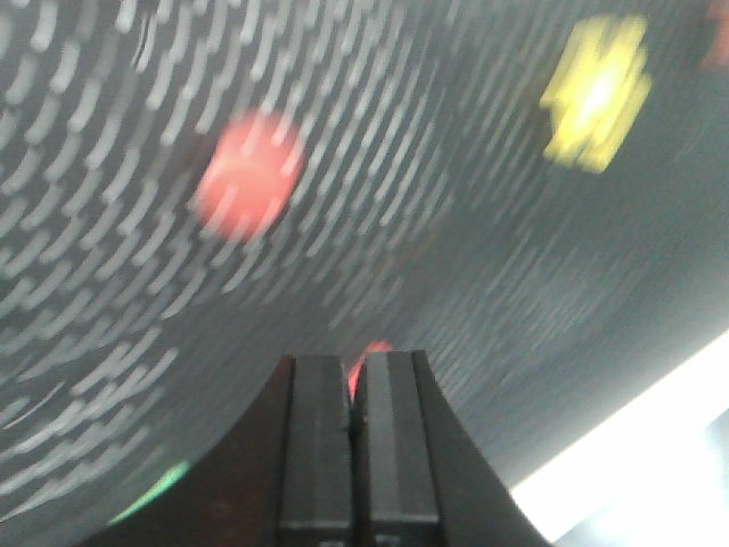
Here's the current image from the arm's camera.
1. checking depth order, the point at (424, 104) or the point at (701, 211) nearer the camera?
The point at (424, 104)
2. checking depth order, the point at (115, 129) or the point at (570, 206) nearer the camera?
The point at (115, 129)
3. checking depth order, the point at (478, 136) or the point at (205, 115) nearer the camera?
The point at (205, 115)
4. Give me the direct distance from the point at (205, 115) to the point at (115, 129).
37 millimeters
